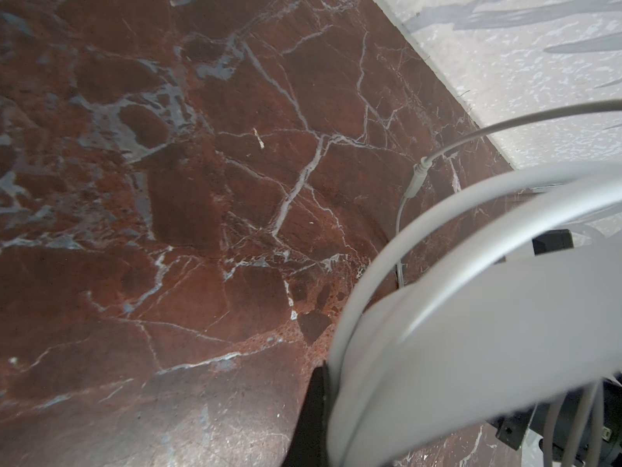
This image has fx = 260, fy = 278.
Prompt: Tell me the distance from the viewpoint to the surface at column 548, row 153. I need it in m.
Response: 0.486 meters.

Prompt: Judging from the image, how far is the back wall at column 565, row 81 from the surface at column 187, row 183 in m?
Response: 0.471 meters.

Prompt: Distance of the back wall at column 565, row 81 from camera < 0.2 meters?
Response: No.

